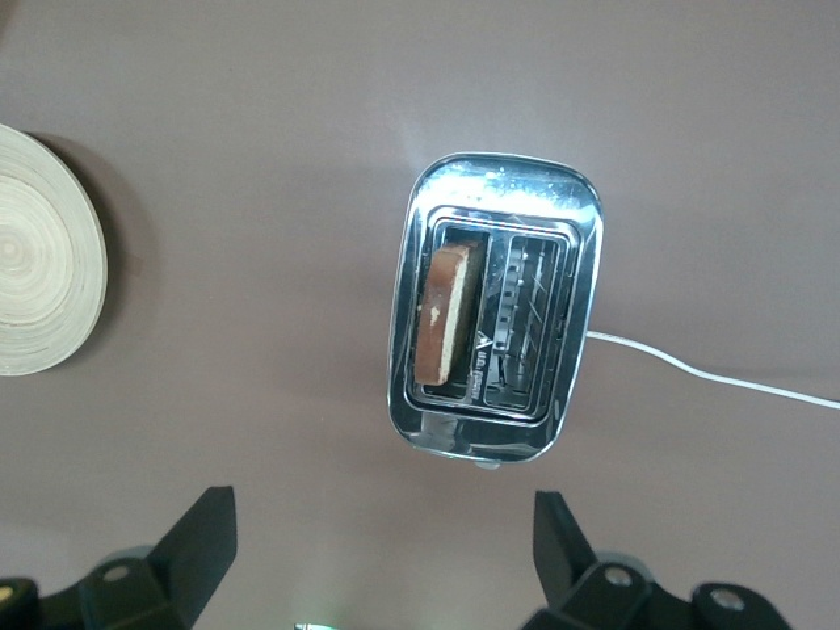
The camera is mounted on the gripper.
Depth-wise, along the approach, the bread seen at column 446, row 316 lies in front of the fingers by 7.7 in.
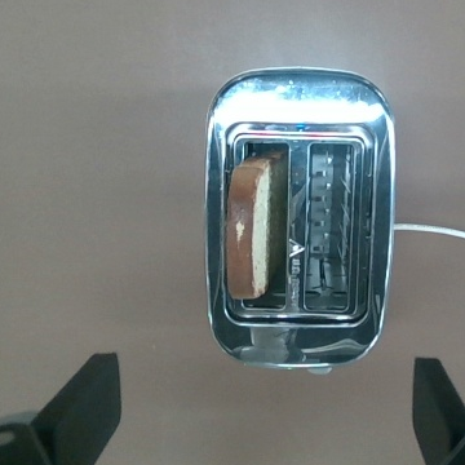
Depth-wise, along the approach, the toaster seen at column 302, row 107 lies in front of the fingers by 9.5 in.
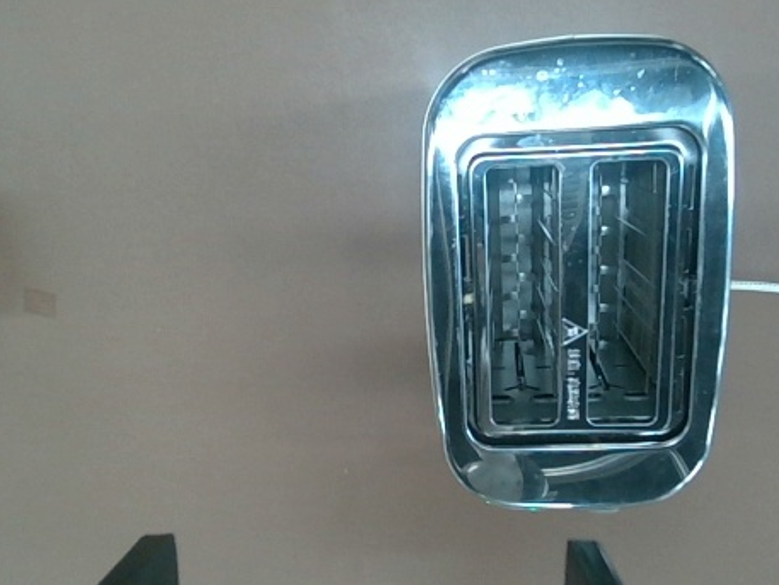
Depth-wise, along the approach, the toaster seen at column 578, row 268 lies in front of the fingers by 7.2 in.
